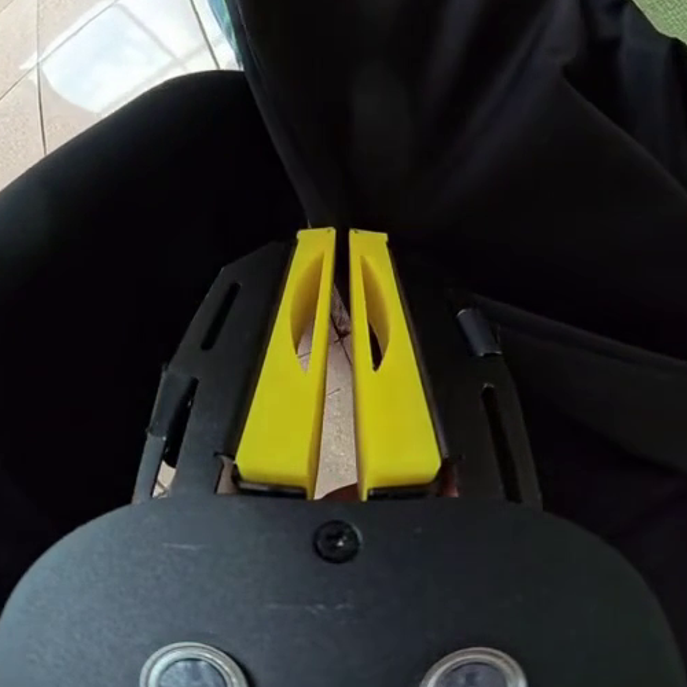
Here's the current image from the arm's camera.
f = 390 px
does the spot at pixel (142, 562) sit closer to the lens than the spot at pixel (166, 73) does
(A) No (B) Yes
(B) Yes
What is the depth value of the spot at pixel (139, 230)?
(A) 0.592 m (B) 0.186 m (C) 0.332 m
(B) 0.186 m
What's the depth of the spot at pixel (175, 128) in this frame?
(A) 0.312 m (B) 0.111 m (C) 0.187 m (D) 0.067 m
(C) 0.187 m
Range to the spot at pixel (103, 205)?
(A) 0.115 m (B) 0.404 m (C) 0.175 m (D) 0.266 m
(C) 0.175 m
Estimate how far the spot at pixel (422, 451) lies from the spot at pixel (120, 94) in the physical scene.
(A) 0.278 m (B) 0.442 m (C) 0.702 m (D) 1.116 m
(D) 1.116 m
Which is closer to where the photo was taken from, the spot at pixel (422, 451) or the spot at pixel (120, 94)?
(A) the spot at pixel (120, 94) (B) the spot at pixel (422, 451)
(B) the spot at pixel (422, 451)
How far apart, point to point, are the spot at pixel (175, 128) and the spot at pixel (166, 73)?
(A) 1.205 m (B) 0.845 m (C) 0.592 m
(B) 0.845 m
